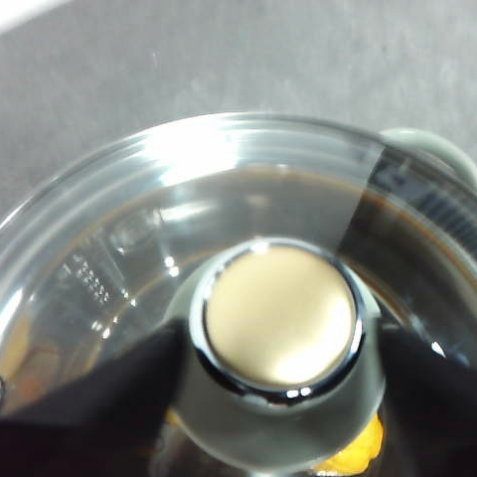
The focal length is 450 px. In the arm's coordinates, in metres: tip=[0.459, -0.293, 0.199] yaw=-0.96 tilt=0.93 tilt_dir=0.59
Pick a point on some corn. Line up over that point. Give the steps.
Corn: pixel (352, 459)
Where the gripper would land: (279, 330)
Gap right in the picture ≈ 0.036 m
Gap up in the picture ≈ -0.022 m
Picture right, in the arm's axes = (cos(yaw), sin(yaw)) = (cos(-0.96), sin(-0.96)) = (0.574, -0.819)
Picture up, in the arm's axes = (-sin(yaw), cos(yaw)) = (0.819, 0.574)
Move = gap right × picture right + gap up × picture up = 0.036 × (0.574, -0.819) + (-0.022) × (0.819, 0.574) = (0.003, -0.042) m
Target = tip + move = (0.459, -0.293) + (0.003, -0.042) = (0.462, -0.335) m
Distance to move = √(0.003² + (-0.042)²) = 0.042 m
Lined up before moving (within 0.02 m)? 0.042 ≥ 0.02, so no
